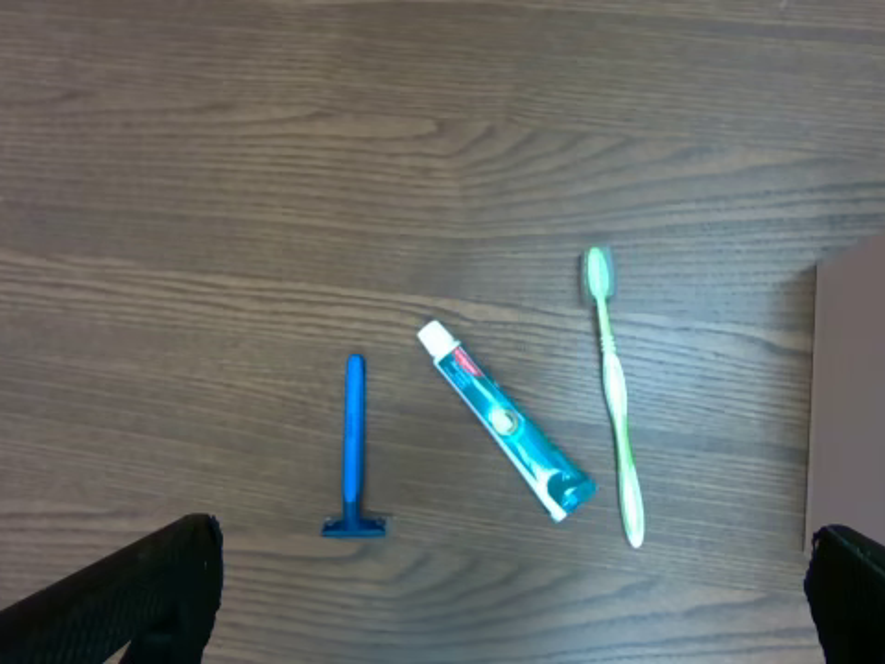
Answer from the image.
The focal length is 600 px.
Would the green toothbrush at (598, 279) remain out ahead of the end effector after it moves 40 centimetres forward? Reply YES or NO. -> NO
Tell me the distance from the viewpoint to the toothpaste tube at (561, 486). -> The camera sees the toothpaste tube at a depth of 36.9 centimetres.
how far to the blue razor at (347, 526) from the fingertips -> The blue razor is located 30.5 centimetres from the end effector's fingertips.
Sideways, where's the green toothbrush compared to the fingertips? -> Relative to the jaws, the side-to-side position of the green toothbrush is 4.9 centimetres to the right.
